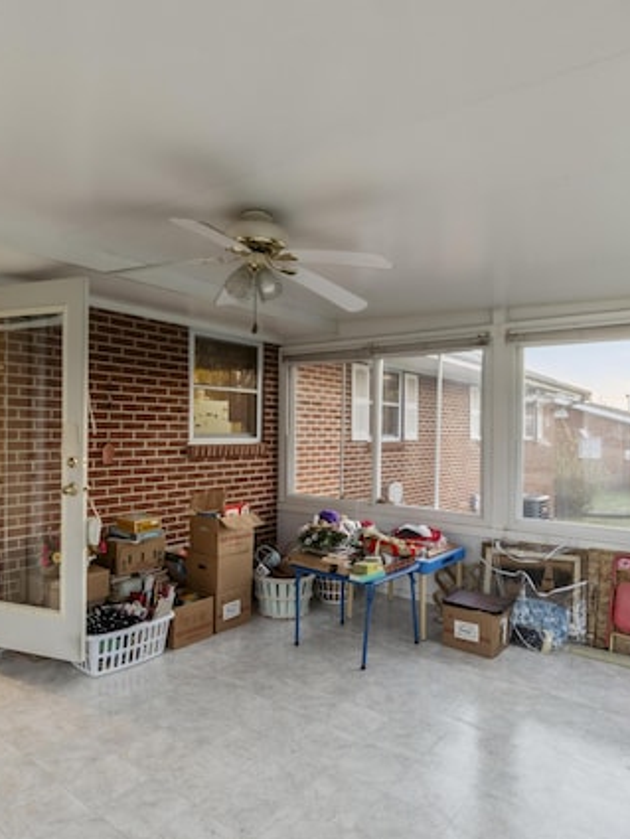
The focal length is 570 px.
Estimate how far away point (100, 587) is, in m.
3.45
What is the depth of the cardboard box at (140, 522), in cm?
372.2
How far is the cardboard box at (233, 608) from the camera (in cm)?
407.0
